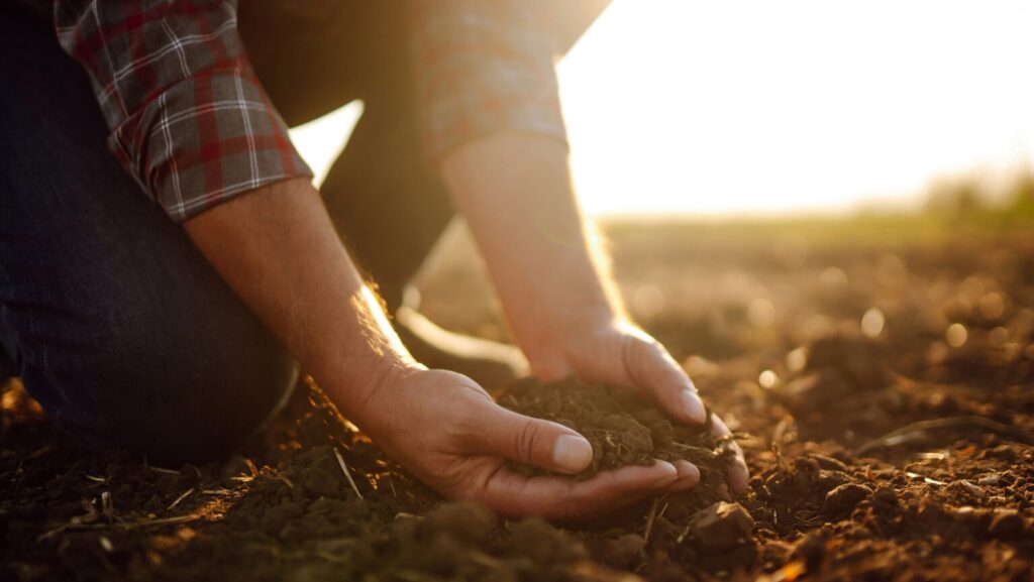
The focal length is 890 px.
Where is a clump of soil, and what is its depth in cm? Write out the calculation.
Pixel: (618, 428)
Edges: (505, 392), (728, 461)
Apparent span = sqrt((728 - 505)^2 + (461 - 392)^2) = 233 px
Real span ≈ 12.0 cm
Distance from the camera = focal length * real span / apparent span = 890 * 12.0 / 233 = 45.8 cm
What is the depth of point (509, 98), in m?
0.566
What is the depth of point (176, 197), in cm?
44.2
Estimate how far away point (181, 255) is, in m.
0.501
